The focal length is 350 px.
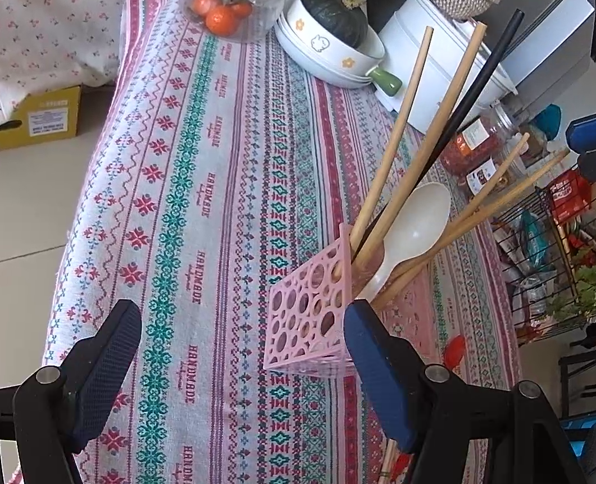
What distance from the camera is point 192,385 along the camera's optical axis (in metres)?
0.209

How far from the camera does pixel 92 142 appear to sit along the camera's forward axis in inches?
21.60

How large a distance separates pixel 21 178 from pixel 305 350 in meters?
0.562

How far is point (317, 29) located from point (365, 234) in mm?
313

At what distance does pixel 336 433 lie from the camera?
25.1 cm

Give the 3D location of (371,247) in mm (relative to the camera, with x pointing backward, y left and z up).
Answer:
(-189, -41, -4)

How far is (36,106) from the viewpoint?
40.7 centimetres

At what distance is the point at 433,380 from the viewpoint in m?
0.080

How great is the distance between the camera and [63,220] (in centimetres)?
47.1

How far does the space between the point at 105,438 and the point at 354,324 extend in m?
0.169

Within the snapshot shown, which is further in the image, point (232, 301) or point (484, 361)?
point (484, 361)

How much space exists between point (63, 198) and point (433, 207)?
55.9 centimetres

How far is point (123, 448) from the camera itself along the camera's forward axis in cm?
16.5

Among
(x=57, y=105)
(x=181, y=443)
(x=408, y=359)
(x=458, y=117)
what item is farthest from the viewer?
(x=57, y=105)

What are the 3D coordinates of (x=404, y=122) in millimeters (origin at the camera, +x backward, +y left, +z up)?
(-165, -57, 60)

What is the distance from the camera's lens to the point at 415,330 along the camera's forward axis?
215 mm

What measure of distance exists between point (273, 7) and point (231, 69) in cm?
15.5

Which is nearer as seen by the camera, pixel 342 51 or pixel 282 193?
pixel 282 193

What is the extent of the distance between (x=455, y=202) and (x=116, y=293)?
0.503 meters

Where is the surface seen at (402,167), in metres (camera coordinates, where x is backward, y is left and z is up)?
(-0.465, -0.150, 0.102)

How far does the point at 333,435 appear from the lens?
24.9cm

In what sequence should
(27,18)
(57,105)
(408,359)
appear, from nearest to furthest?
(408,359)
(27,18)
(57,105)

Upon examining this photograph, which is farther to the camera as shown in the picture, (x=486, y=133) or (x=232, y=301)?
(x=486, y=133)
